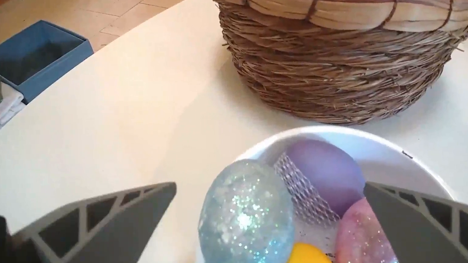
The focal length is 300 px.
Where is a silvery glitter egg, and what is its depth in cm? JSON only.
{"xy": [246, 217], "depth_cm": 11.1}
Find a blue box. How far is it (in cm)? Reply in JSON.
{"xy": [43, 52], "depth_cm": 123.6}
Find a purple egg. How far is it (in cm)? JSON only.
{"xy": [333, 173], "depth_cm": 15.8}
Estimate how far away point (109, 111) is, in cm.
25.3
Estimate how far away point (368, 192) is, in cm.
10.7
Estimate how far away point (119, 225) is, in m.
0.08
